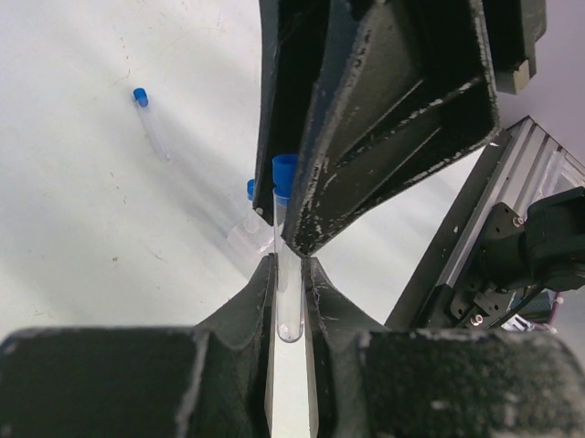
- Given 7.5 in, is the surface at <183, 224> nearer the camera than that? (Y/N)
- N
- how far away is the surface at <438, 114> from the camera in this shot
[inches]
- Around 4.8 in.
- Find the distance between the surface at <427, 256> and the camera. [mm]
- It's 448 mm away.
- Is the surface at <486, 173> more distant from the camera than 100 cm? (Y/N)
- N
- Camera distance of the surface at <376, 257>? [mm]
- It's 415 mm away.
